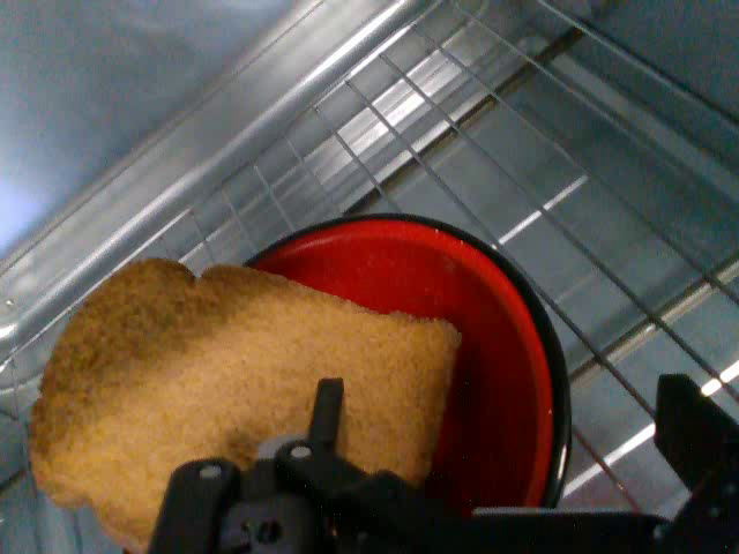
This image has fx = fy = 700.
Prompt: Range to the surface at column 149, row 404 (millimeters)?
Response: 232

Prompt: Range to the surface at column 216, row 154 (millimeters)?
Response: 404

Prompt: Range to the surface at column 323, row 77 (millimeters)?
Response: 399

